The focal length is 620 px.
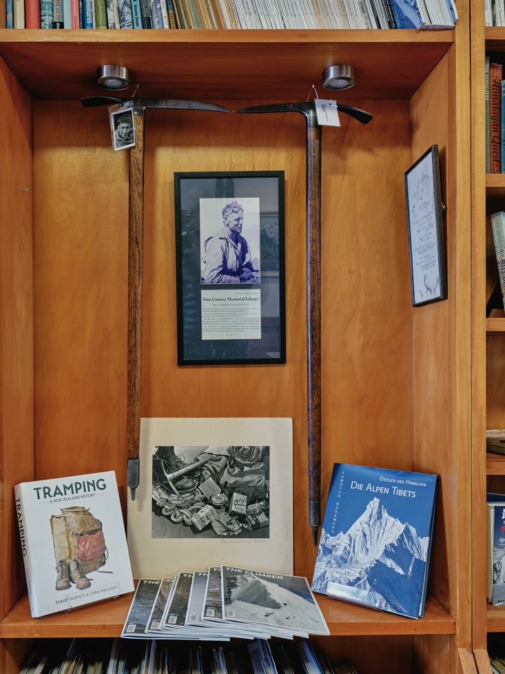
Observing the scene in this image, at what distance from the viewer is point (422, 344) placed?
5.00 feet

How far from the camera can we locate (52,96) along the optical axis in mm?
1545

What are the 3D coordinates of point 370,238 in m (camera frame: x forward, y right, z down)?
(1.59, 0.30, -0.25)

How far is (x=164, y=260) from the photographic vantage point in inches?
61.7

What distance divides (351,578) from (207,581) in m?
0.33

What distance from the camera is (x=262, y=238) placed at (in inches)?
61.7

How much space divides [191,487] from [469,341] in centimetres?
74

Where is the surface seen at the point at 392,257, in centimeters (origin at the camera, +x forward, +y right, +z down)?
(160, 35, -20)

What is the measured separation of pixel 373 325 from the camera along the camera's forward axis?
1.59 m

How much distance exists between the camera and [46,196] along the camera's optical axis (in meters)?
1.55

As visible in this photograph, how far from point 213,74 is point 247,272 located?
1.53 feet

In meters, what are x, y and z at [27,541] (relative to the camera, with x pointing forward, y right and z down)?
(1.29, -0.49, 0.44)

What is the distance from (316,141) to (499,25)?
449 mm

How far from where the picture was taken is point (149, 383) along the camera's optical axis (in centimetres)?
155

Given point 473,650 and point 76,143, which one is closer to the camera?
point 473,650

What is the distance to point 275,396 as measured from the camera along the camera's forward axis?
5.15ft

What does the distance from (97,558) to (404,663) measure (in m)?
0.86

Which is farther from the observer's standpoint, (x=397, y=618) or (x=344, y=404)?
(x=344, y=404)

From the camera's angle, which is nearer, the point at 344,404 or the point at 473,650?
the point at 473,650

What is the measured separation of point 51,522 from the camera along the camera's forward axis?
1.32 meters

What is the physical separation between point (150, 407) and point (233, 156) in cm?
67
